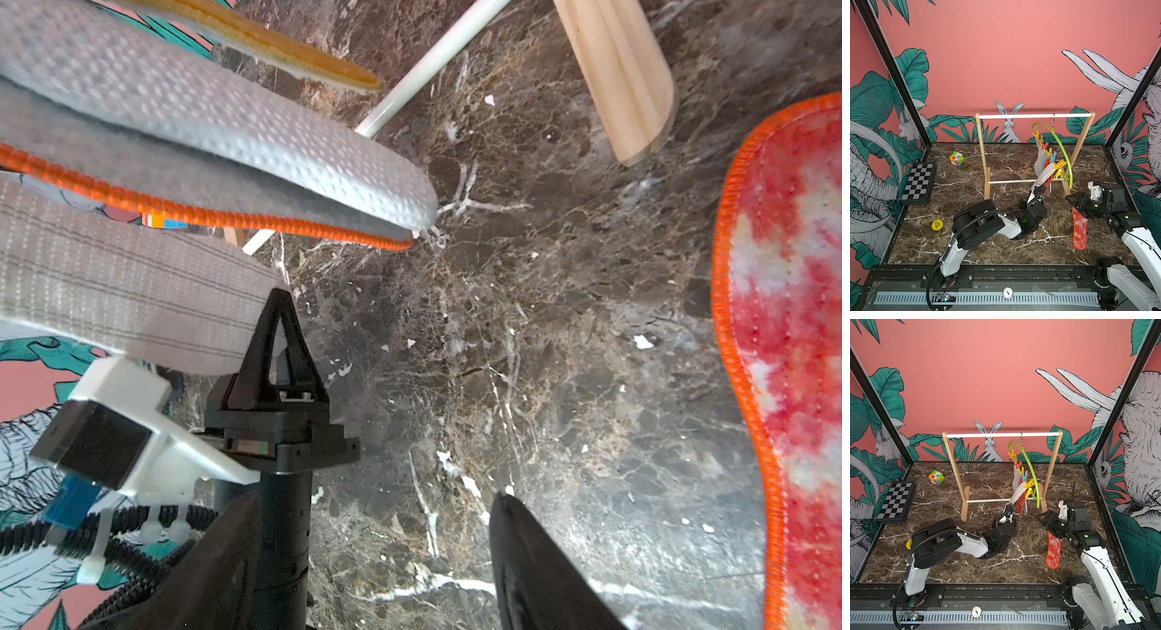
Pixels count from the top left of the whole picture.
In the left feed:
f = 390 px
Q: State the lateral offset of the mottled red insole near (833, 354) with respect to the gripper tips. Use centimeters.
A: 16.7 centimeters to the right.
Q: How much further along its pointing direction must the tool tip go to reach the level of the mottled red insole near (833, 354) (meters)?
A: Roughly 0.056 meters.
